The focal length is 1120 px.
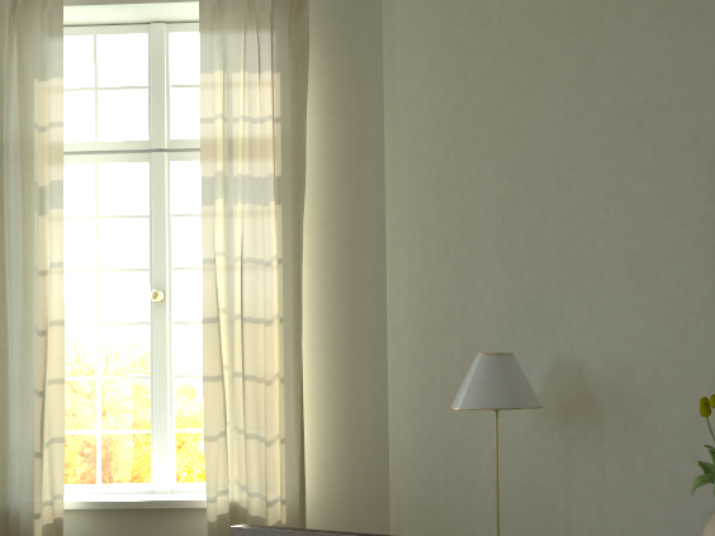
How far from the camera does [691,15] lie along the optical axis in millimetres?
4276

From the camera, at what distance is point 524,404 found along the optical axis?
4.41 metres

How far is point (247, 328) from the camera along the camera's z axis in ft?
18.3

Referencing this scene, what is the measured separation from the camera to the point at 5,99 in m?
5.88

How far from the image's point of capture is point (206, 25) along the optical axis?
18.9 feet

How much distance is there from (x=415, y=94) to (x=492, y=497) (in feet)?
6.56

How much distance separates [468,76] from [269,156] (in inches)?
42.5

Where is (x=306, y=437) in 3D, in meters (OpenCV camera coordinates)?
(-0.26, 0.86, 5.67)

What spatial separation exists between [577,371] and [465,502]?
3.03 ft

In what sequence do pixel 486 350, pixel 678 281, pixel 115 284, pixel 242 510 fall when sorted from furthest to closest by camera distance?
pixel 115 284
pixel 242 510
pixel 486 350
pixel 678 281

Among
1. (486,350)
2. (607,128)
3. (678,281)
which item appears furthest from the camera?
(486,350)

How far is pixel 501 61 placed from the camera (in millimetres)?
5102

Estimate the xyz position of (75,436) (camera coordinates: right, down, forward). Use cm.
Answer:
(-151, 91, 616)

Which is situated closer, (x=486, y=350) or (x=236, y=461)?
(x=486, y=350)

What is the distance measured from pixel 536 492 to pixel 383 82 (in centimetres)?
225

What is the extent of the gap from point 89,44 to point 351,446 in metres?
2.64

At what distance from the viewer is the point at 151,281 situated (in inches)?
243

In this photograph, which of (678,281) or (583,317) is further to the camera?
(583,317)

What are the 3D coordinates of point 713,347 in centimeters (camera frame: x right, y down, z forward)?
(133, 30, 410)

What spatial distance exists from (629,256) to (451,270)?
1.07m

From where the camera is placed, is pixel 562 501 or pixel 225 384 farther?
pixel 225 384

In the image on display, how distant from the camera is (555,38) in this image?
191 inches

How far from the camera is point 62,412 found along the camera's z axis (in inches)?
223
